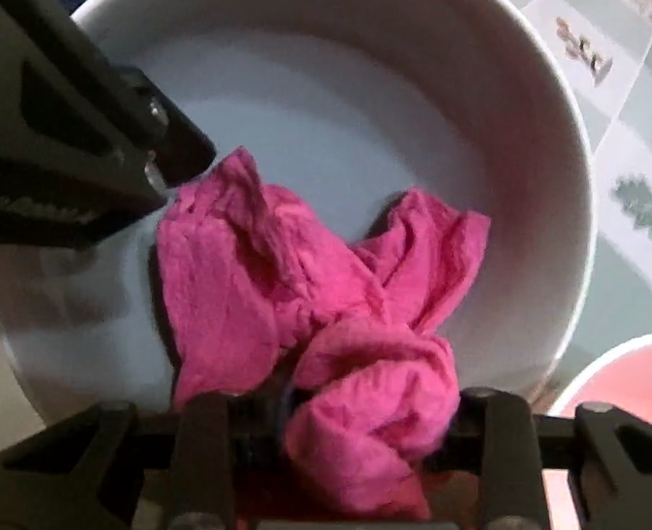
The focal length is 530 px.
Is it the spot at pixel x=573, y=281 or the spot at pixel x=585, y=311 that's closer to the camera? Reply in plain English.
That's the spot at pixel x=573, y=281.
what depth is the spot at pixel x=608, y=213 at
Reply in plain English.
About 10.9 in from the camera.
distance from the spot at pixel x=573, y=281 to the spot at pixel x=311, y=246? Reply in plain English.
About 2.6 in.
